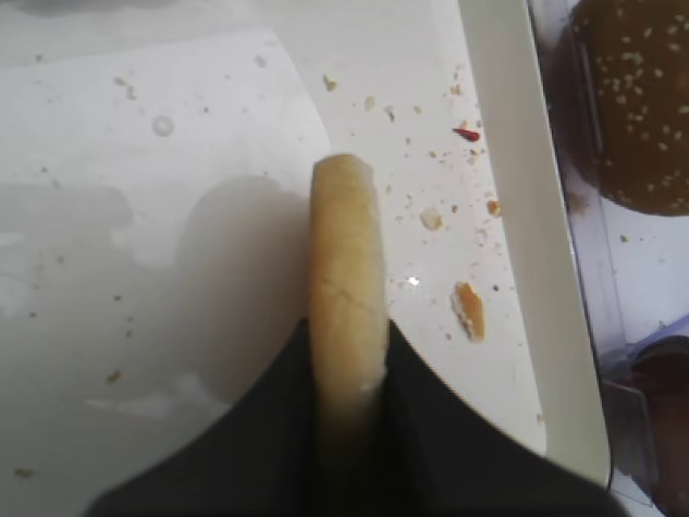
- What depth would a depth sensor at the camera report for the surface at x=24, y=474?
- 143 mm
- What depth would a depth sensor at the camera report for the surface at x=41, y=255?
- 142 mm
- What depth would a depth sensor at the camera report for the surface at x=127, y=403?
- 154 mm
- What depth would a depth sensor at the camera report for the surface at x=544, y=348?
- 216 mm
